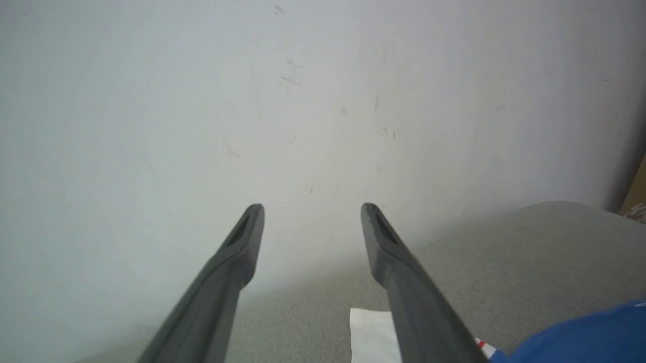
Does pixel (432, 297) or pixel (82, 317) sit farther from the camera?
pixel (82, 317)
closest to cam between the garment @ (371, 333) and the white wall @ (303, 101)?
the garment
depth check: pixel (119, 29) beyond pixel (405, 130)? Yes or no?
no
